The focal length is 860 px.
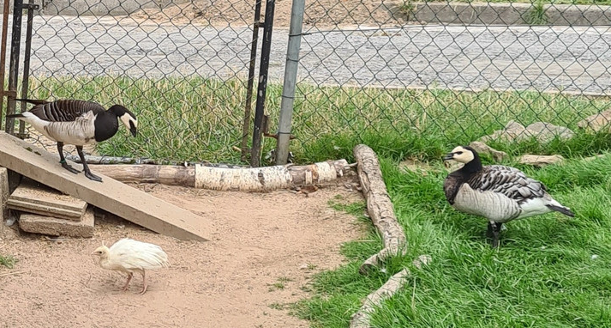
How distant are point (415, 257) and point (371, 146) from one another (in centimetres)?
193

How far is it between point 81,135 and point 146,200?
56 centimetres

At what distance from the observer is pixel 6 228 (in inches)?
192

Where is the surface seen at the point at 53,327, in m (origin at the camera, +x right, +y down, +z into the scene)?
(-1.15, 0.74, 3.90)

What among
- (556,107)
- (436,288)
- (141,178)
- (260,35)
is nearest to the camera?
(436,288)

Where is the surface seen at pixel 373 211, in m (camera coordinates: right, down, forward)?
(0.42, 0.29, 5.28)

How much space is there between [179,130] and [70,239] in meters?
1.75

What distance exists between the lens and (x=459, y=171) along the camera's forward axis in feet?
16.8

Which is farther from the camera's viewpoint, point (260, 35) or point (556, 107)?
point (260, 35)

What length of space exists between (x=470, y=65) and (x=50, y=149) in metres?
5.35

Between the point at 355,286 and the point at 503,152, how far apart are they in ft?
7.55

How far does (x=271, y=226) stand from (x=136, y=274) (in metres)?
1.00

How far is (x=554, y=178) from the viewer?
5.79 meters

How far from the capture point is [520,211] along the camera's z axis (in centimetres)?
482

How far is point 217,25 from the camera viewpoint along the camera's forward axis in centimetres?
1192

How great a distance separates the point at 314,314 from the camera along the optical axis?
4079mm

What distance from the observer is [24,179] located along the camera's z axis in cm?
525

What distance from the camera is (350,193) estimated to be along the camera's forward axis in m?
5.86

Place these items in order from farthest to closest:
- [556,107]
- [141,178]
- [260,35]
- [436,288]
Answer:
[260,35]
[556,107]
[141,178]
[436,288]

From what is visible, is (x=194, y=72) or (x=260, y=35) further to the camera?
(x=260, y=35)

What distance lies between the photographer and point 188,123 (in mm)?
6577

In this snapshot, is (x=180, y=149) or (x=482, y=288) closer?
(x=482, y=288)

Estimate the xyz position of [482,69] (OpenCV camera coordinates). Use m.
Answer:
(1.98, -1.05, 9.57)
